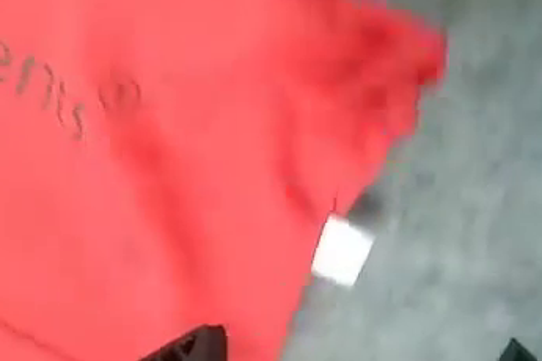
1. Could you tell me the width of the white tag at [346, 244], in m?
0.016 metres
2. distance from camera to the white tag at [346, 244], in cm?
22.2 centimetres
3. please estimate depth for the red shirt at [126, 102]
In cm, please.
22.0 centimetres
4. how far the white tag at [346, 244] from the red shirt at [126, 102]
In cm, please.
8.1 centimetres
